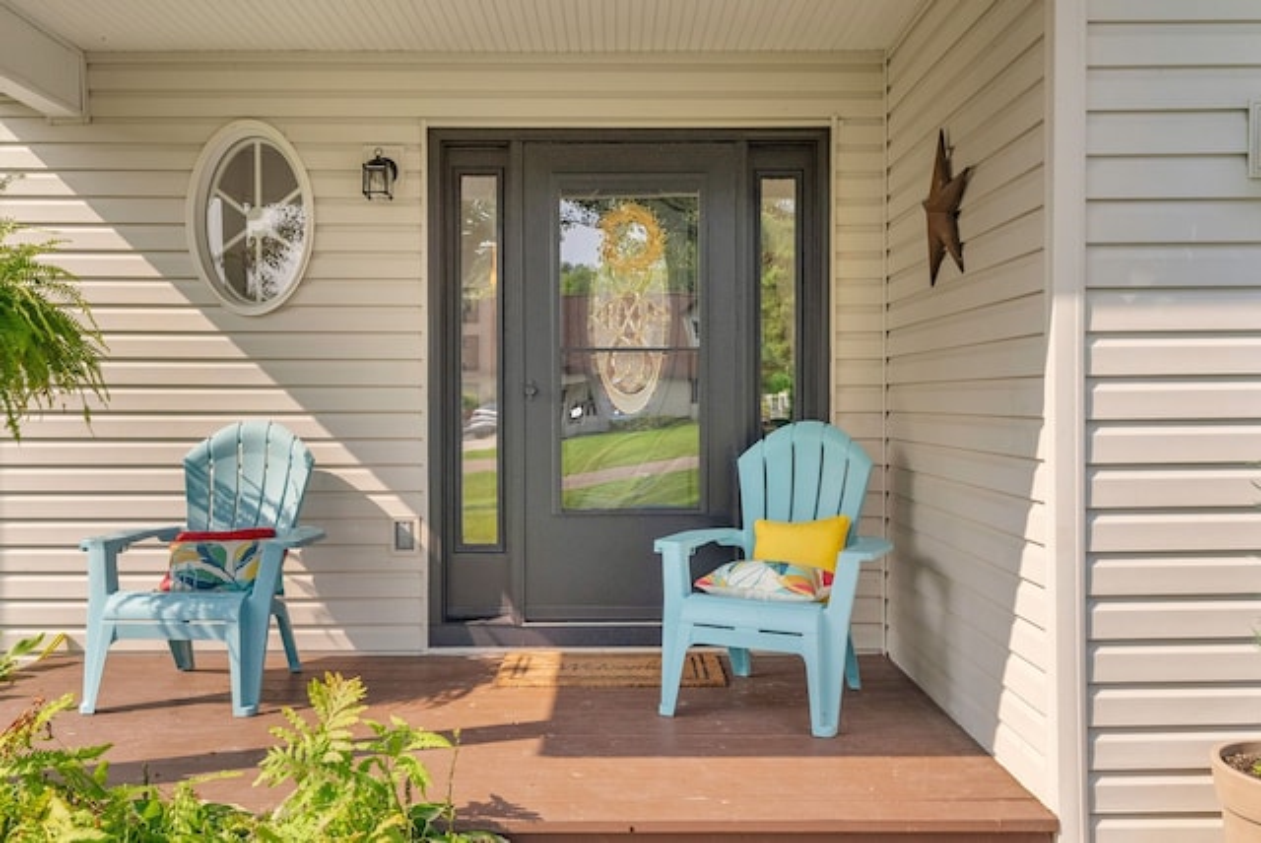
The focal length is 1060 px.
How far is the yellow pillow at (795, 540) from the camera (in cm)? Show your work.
Edge pixels: (754, 540), (846, 544)
Actual size ≈ 31.4 cm
Size in pixels = √((846 - 754)² + (544 - 540)²) = 92 px
Distance = focal length × actual size / size in pixels = 1060 × 31.4 / 92 = 361.8 cm
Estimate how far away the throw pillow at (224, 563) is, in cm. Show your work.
Edge pixels: (160, 589), (274, 530)
Actual size ≈ 43.8 cm
Size in pixels = √((274 - 160)² + (589 - 530)²) = 128 px
Distance = focal length × actual size / size in pixels = 1060 × 43.8 / 128 = 362.7 cm
